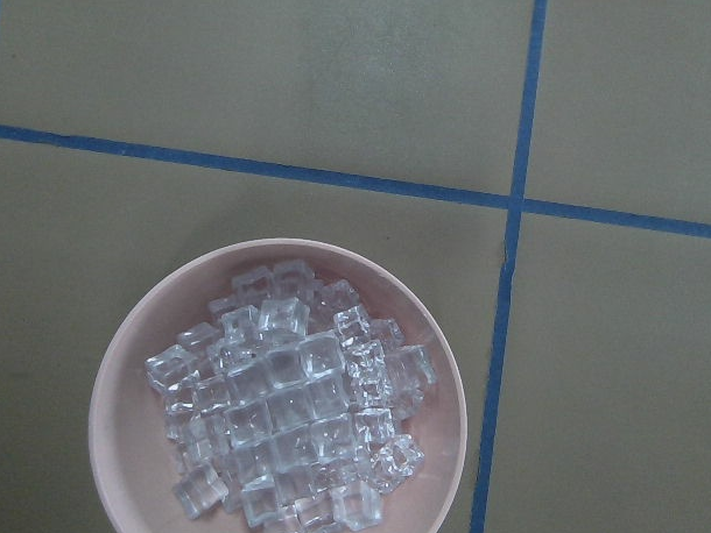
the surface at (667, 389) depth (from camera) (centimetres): 39
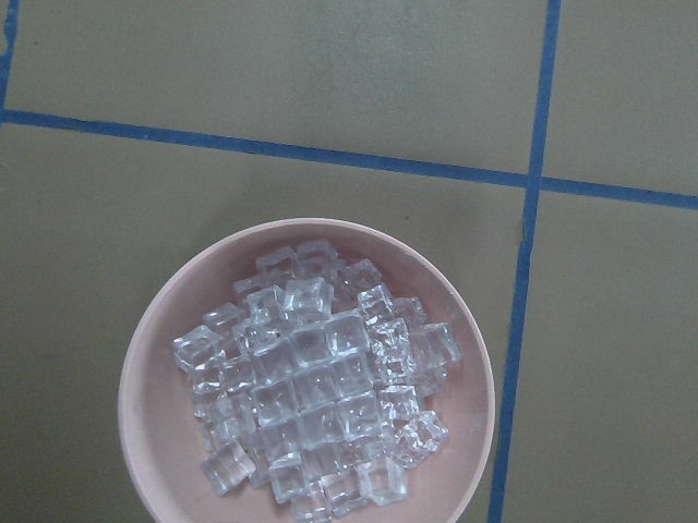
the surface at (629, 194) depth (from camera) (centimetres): 38
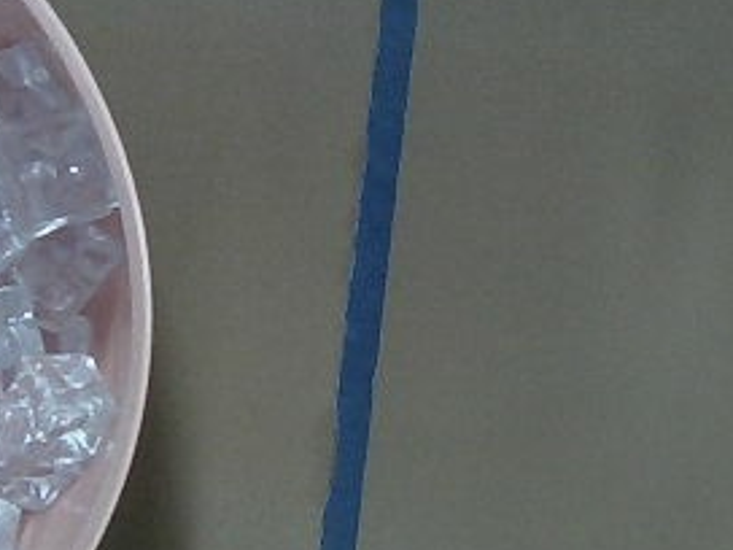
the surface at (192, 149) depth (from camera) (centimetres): 34
